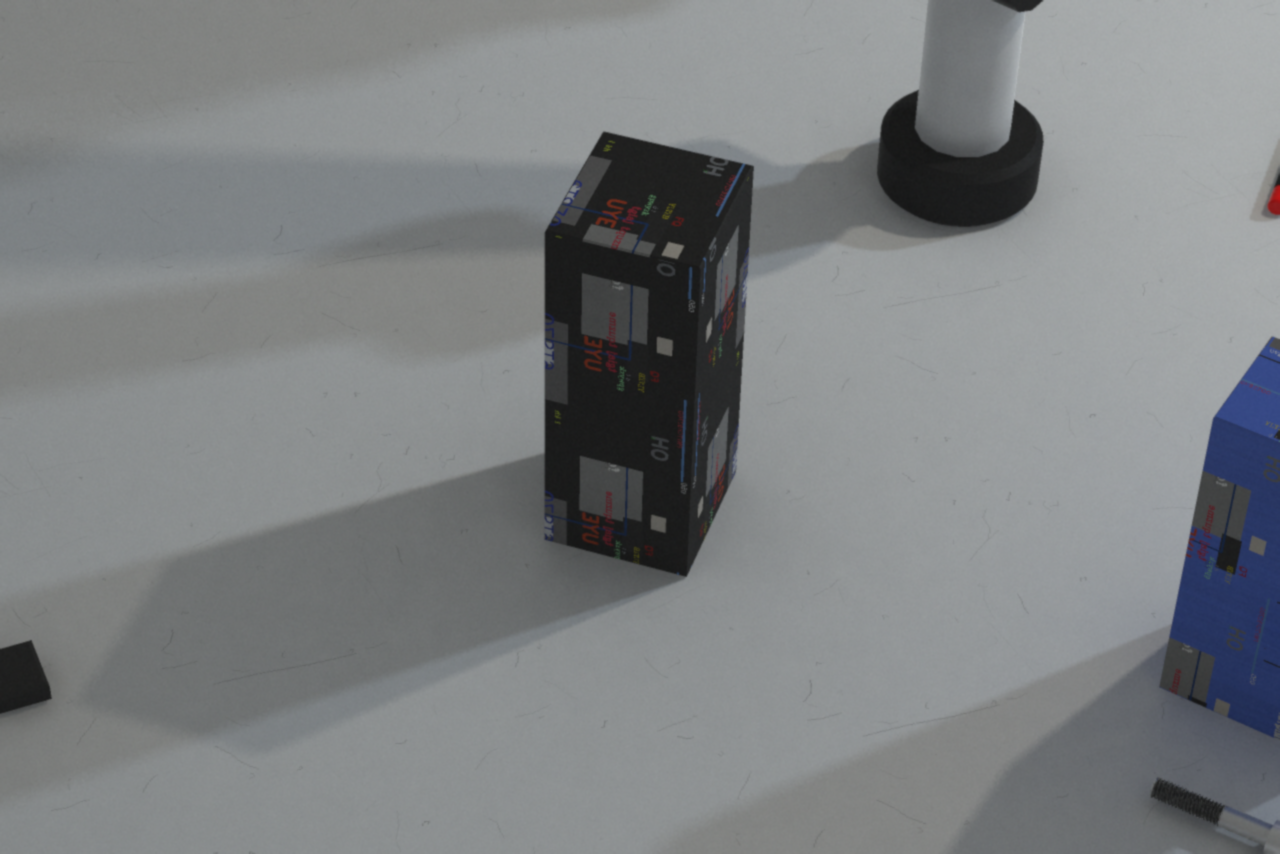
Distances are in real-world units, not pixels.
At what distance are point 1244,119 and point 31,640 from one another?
72.1 cm

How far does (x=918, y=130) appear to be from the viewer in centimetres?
162.1

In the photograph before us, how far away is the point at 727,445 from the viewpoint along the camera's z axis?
1451mm

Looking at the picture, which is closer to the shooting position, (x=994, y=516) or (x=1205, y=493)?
(x=1205, y=493)

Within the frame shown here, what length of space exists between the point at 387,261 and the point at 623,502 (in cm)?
24.5

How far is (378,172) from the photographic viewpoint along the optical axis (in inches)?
64.80

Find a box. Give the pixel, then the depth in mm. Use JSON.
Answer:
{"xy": [644, 350], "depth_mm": 1349}

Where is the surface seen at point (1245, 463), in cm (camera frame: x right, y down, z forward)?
(24.8, 1.5, 128.4)

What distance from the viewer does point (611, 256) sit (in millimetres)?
1320

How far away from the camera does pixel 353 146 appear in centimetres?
166.2

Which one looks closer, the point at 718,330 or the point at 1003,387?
the point at 718,330

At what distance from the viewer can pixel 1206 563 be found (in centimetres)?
133.0

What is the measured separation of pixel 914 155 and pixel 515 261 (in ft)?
0.70

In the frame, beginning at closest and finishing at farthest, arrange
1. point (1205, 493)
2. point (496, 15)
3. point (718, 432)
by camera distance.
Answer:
point (1205, 493) < point (718, 432) < point (496, 15)

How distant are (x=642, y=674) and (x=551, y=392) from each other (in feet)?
0.43

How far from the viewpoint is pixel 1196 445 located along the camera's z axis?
4.943 ft

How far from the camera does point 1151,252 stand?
1.61 m

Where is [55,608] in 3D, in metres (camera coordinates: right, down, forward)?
(-0.263, 0.082, 1.413)
